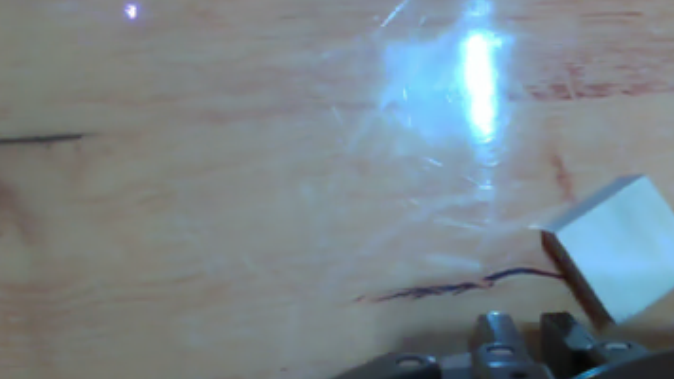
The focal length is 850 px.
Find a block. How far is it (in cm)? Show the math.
Location: (623, 249)
Edges: (589, 200), (656, 300)
Span in the image = √((656 − 589)² + (300 − 200)²) = 120 px
Physical span ≈ 3.2 cm
Depth = focal length × physical span ÷ span in the image = 850 × 3.2 ÷ 120 = 22.7 cm
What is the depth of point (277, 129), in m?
0.272
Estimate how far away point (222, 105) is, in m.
0.274
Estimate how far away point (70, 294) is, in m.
0.272
